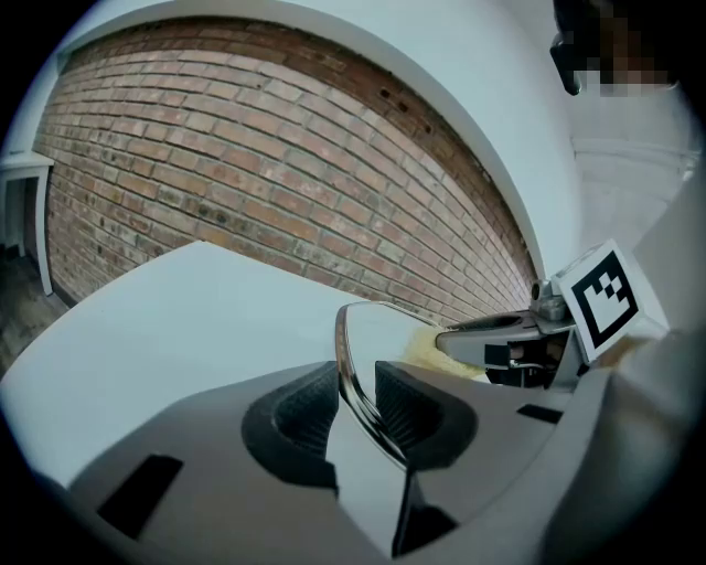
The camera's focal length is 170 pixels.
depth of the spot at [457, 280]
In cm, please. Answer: 73.7 cm.
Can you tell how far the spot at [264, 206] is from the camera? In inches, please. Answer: 16.0 in.
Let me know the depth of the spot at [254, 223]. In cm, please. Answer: 41.4 cm.
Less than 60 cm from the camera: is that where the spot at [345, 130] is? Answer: Yes.
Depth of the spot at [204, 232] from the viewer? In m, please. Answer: 0.374 m.
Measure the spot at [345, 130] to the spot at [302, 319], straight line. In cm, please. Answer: 51.6 cm.
